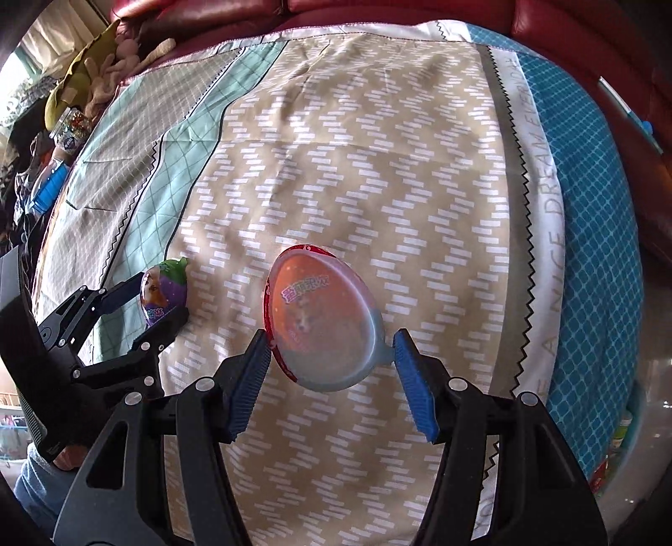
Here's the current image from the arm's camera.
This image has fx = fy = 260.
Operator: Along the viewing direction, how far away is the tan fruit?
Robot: can't see any tan fruit
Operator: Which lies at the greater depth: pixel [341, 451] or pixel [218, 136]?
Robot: pixel [218, 136]
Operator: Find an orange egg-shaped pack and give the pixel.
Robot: [324, 324]
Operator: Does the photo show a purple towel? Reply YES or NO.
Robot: NO
